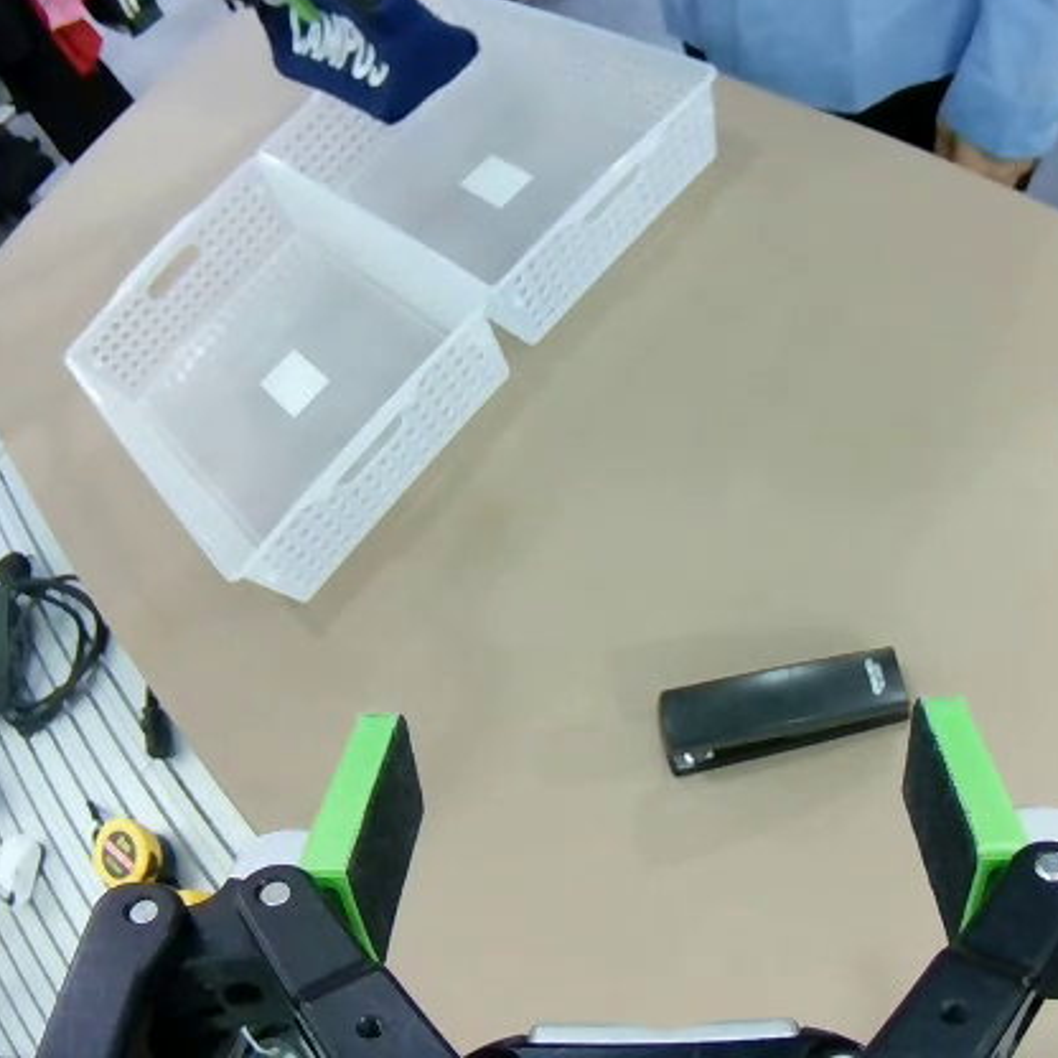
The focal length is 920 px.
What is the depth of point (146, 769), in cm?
66.1
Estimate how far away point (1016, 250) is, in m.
0.528
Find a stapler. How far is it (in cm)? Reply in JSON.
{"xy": [787, 710], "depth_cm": 40.2}
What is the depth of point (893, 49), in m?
0.641
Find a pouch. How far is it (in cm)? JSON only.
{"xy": [370, 47], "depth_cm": 46.8}
